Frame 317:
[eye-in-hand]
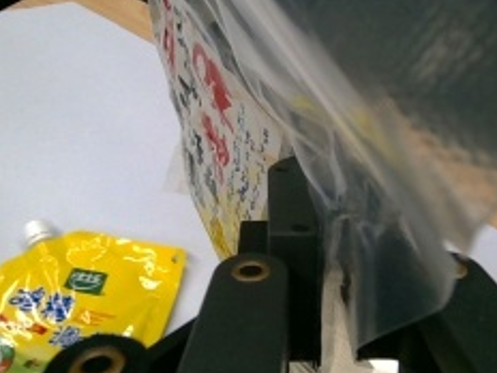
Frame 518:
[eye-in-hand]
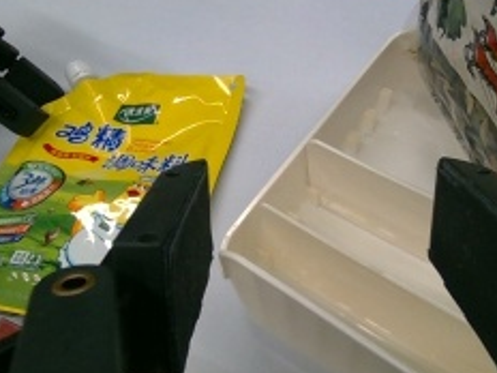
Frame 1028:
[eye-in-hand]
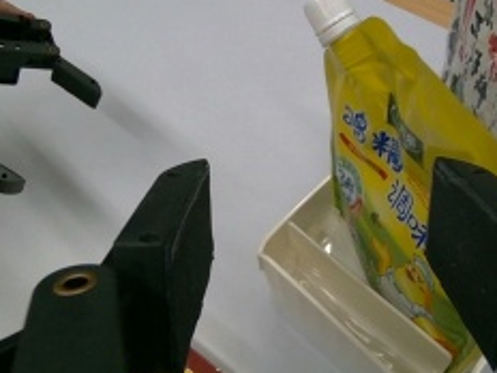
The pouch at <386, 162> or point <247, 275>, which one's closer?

pouch at <386, 162>

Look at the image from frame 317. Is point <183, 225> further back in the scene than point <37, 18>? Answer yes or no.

no

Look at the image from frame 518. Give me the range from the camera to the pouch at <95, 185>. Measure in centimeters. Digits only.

30.2

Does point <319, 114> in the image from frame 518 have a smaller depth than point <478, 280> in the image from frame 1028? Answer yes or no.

no

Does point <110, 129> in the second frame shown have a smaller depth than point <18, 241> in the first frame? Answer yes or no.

yes

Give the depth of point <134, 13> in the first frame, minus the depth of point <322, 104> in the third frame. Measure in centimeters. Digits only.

19.9

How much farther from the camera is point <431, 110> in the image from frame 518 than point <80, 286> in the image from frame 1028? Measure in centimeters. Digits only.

25.9

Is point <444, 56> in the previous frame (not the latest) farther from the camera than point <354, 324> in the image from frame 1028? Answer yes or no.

no

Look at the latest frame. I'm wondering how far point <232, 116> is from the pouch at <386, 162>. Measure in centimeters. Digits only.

24.1

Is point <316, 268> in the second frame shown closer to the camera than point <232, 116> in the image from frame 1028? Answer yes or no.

yes

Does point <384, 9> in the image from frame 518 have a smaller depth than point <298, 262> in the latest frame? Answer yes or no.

no

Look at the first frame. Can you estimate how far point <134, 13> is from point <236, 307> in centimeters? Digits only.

65.7

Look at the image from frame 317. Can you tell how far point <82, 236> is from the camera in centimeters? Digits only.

42.1

